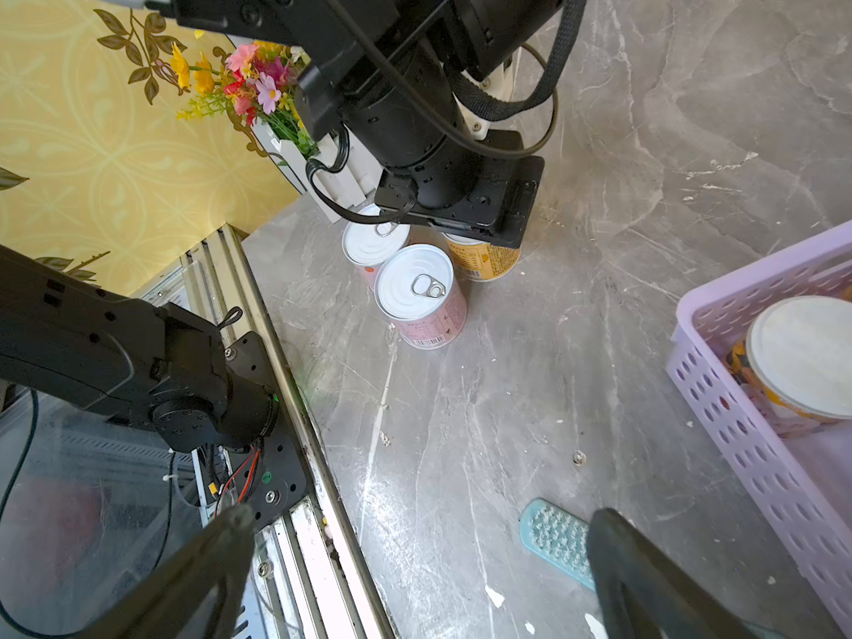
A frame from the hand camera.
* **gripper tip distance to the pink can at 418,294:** 23 centimetres.
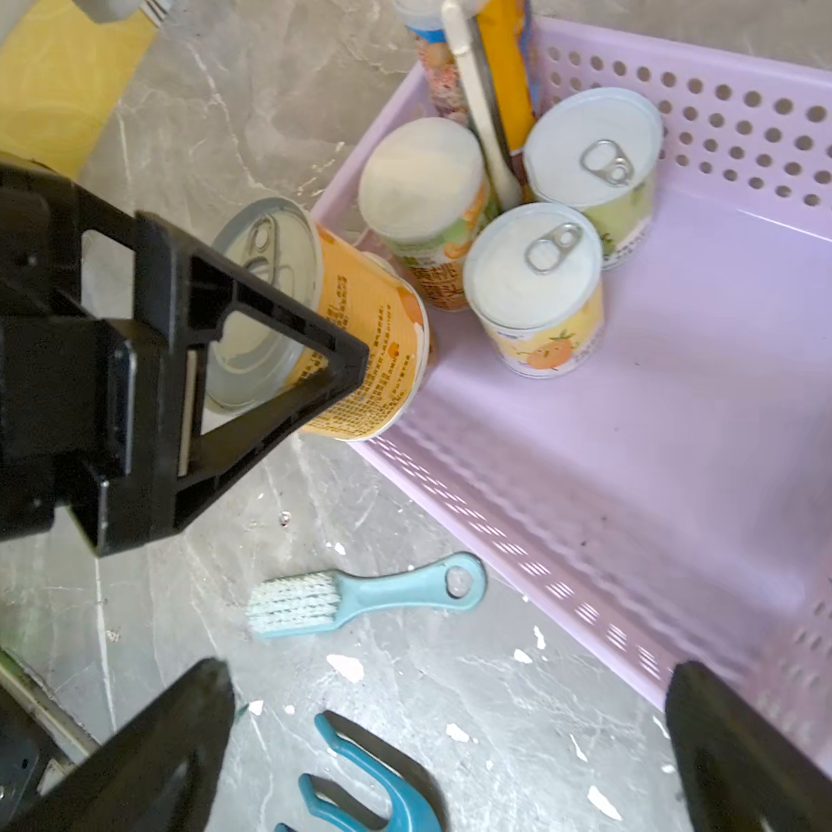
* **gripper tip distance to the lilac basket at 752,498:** 22 centimetres.
